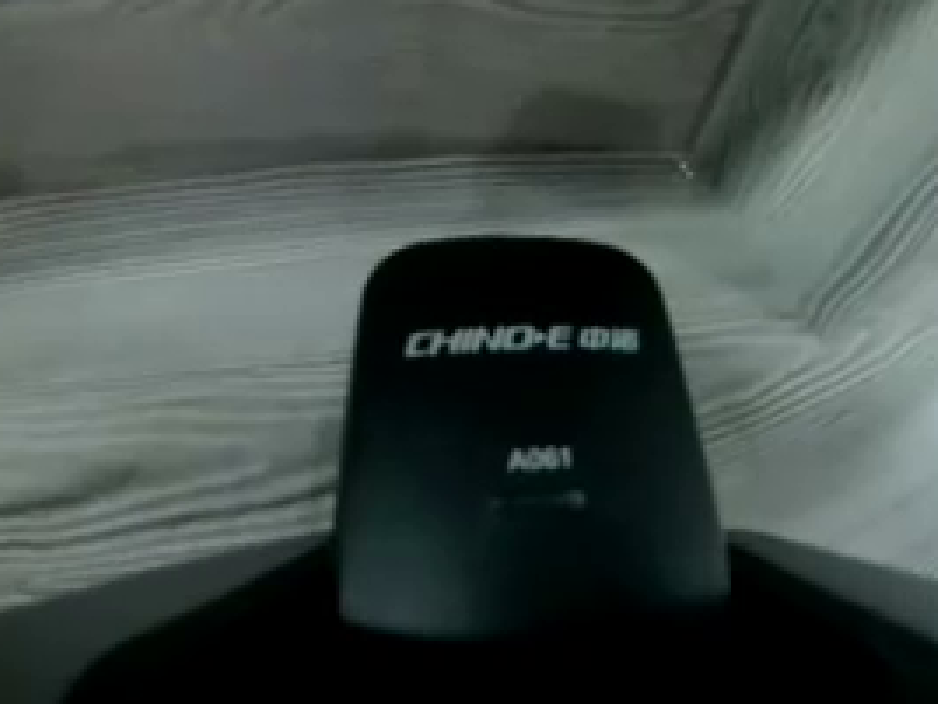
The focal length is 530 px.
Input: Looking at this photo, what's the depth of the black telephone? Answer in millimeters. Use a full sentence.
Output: The range from the camera to the black telephone is 86 millimeters.
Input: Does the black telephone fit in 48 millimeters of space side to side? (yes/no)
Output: no
